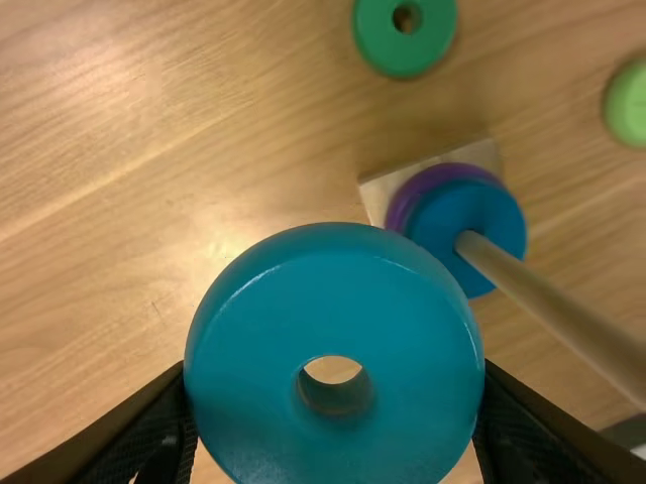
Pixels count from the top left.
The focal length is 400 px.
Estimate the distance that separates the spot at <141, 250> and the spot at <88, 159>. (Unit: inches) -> 2.5 in
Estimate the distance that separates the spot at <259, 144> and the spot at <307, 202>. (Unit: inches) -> 1.8 in
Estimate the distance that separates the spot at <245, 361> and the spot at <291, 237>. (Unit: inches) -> 1.0 in
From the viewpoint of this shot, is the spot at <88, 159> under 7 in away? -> no
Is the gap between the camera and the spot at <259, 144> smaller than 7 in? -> no
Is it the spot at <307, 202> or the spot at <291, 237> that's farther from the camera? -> the spot at <307, 202>
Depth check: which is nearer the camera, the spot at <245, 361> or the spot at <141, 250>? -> the spot at <245, 361>
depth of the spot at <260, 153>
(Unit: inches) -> 9.6 in
